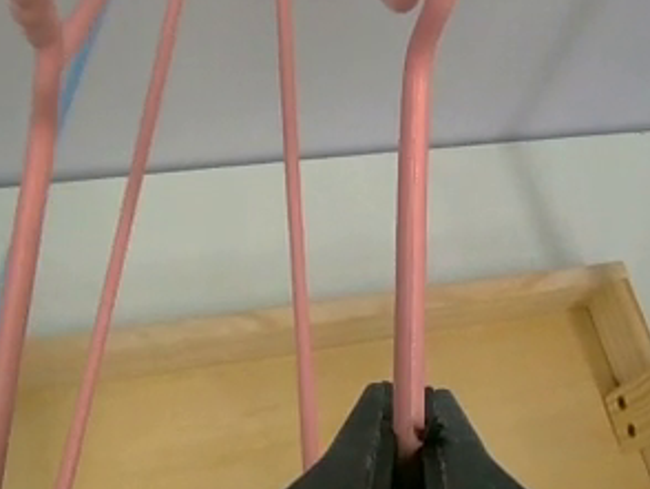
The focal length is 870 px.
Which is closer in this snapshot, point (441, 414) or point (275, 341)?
point (441, 414)

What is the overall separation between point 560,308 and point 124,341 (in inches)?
13.18

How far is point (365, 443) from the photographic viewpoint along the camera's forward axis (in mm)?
109

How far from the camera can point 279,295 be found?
657 mm

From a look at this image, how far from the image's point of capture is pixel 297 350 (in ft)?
1.92

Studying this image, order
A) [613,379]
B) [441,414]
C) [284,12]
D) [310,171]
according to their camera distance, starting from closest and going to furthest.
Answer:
[441,414], [284,12], [613,379], [310,171]

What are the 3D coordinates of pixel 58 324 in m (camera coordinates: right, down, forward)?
(-0.182, 0.056, 0.617)

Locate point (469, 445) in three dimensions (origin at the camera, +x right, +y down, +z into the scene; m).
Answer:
(0.018, 0.026, 0.107)

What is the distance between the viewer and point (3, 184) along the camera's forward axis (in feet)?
2.17

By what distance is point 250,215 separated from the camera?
0.69m

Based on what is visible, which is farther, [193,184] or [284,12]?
[193,184]

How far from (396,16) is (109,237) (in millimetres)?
263

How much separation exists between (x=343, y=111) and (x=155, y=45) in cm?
16.8

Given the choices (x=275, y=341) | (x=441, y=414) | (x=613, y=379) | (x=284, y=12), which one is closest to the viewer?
(x=441, y=414)

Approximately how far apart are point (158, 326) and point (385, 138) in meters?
0.26

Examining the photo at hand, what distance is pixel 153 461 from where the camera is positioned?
22.57 inches

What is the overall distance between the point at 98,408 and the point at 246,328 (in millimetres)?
111

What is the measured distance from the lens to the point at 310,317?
1.955 ft

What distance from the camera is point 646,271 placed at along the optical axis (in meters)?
0.73

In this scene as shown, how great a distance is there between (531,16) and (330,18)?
155 millimetres

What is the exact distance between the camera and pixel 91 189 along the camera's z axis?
674 mm

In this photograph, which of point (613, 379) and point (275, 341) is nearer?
point (275, 341)

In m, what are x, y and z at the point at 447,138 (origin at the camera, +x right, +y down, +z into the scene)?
(0.108, -0.092, 0.751)
